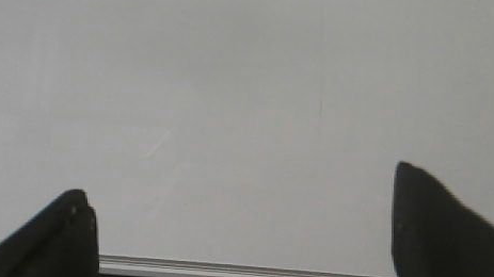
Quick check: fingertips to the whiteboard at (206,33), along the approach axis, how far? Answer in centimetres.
25.1 cm.

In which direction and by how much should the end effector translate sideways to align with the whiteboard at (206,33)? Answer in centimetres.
From here, 2.7 cm left.

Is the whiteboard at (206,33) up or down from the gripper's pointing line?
Shift down.

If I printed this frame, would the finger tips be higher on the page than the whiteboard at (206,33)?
No.

